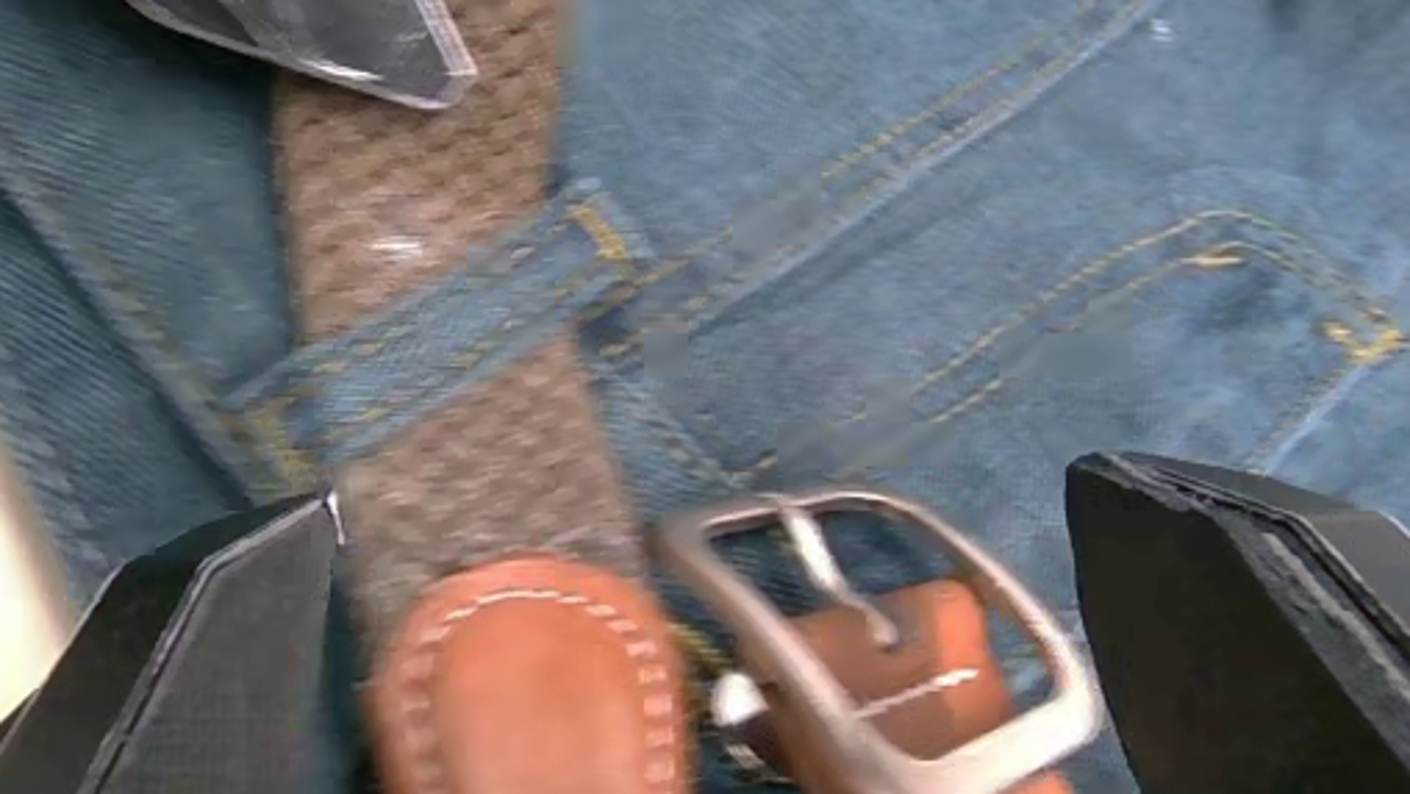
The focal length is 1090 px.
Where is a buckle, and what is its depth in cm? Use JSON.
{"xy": [917, 792], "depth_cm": 11.2}
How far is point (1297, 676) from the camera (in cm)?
6.6
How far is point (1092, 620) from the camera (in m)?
0.098
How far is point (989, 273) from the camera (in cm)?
17.4
